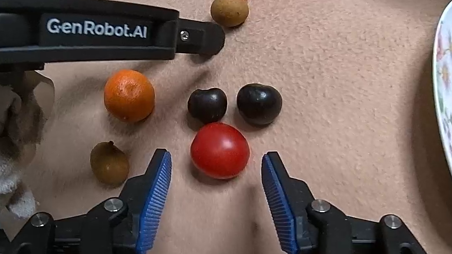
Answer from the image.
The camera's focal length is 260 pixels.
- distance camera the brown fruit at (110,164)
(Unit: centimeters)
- approximately 15.1 cm
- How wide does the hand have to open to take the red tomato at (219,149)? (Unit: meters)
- approximately 0.032 m
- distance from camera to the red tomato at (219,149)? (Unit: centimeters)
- approximately 13.2 cm
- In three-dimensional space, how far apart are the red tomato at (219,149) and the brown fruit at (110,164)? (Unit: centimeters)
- approximately 7.5 cm
